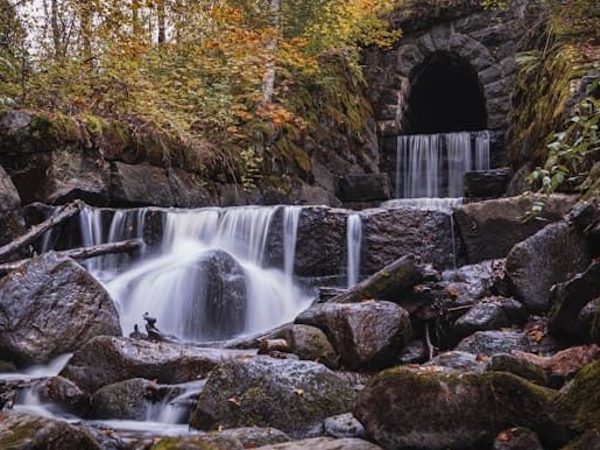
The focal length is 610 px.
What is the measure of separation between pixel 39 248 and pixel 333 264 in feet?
14.2

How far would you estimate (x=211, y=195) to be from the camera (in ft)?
37.9

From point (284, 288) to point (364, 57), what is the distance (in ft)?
34.6

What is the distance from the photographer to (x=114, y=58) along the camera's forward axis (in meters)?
11.6

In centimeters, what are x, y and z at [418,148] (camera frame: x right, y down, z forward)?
(304, -196, 1587)

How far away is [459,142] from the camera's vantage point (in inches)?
600

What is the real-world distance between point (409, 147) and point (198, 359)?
1170cm

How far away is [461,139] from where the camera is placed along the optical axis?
50.3 feet

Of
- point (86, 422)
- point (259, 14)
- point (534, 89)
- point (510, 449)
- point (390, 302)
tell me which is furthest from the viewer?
point (259, 14)

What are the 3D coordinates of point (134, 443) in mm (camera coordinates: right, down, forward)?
(-1115, 1472, 4090)

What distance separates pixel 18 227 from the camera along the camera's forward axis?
8.37m

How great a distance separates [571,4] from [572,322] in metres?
7.25

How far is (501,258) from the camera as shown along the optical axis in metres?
8.49

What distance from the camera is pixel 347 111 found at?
15509 mm

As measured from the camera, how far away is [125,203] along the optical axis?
32.4 ft

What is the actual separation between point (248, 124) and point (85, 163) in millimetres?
4190

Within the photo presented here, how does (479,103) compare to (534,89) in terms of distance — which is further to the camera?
(479,103)

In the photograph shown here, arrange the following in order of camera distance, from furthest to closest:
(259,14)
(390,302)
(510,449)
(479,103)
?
1. (479,103)
2. (259,14)
3. (390,302)
4. (510,449)

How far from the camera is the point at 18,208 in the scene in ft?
27.7

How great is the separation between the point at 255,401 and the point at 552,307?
3229mm

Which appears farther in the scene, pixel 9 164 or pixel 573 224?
pixel 9 164

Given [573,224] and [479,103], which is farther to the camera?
[479,103]

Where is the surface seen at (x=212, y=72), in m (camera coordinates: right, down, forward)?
(-1.87, -3.25, 12.99)
